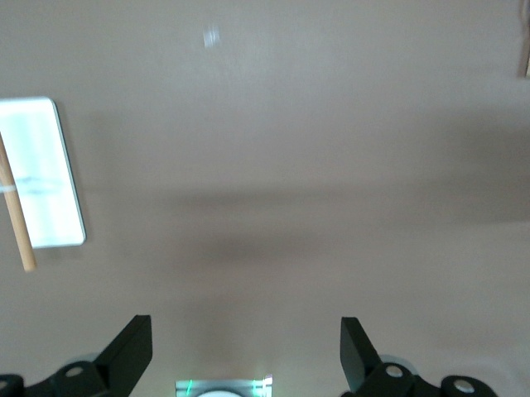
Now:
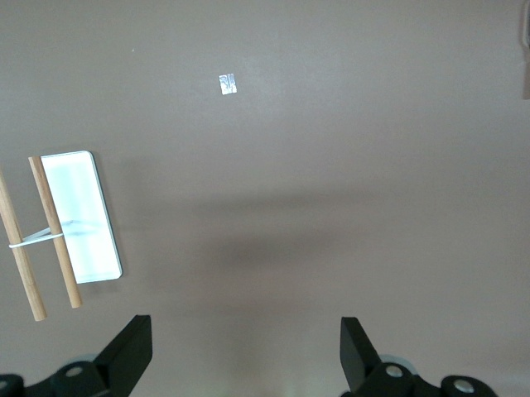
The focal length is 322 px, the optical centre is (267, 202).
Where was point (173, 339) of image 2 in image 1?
[139, 311]
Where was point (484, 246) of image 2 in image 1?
[463, 228]
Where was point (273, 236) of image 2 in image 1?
[252, 206]
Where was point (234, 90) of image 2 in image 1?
[218, 43]
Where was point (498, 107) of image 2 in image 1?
[491, 85]
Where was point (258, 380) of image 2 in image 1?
[227, 357]
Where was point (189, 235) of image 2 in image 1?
[161, 200]
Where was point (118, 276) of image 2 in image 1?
[80, 241]
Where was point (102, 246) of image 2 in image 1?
[63, 207]
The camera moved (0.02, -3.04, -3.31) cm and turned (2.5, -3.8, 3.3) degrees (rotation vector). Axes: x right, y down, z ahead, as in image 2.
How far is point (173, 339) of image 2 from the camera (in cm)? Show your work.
Match in image 1: (139, 311)
Lens distortion: small
Corrected for the turn = (139, 311) rotated by (-2.5, 3.8, -3.3) degrees = (168, 331)
Parallax in y = 331 - 339 = -8 px, too small to triangulate
Estimated depth ≈ 63.8 cm
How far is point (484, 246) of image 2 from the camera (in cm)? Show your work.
Match in image 1: (463, 228)
Lens distortion: small
Corrected for the turn = (463, 228) rotated by (-2.5, 3.8, -3.3) degrees = (496, 231)
Parallax in y = 231 - 246 = -15 px
Pixels from centre = 231 - 202 = 29 px
Depth = (focal length * move down - pixels from centre * move ahead) / parallax = (322 * (-3.04) - 29 * (-3.31)) / (-15) = (-978.88 - (-95.99)) / (-15) = -882.89 / (-15) = 58.9 cm
